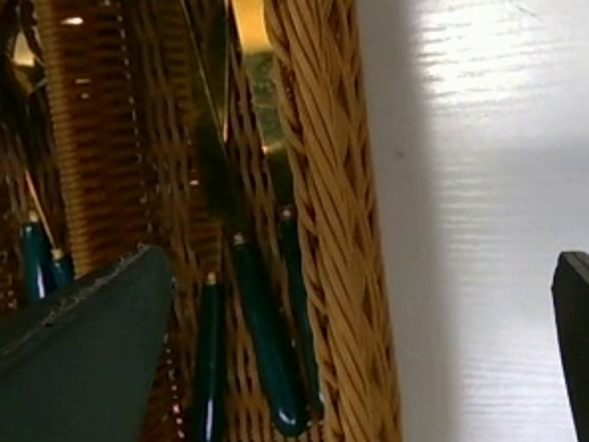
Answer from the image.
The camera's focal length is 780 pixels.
For this image, determine the depth of the point at (294,84). Use cm. Looks like 24.7 cm.
The point at (447,318): more than 20 cm from the lens or not? Answer yes or no. Yes.
Say the depth of the point at (104,304). Use cm. I'd estimate 12.2 cm.
What's the distance to the point at (482,40) from the camera position? Use cm. It's about 27.6 cm away.
quick q: the point at (8,339) under 4 cm from the cam? Answer yes or no. No.
Estimate the distance that separates the point at (562,135) and the point at (447,318). Use cm. Straight line: 8.5 cm.
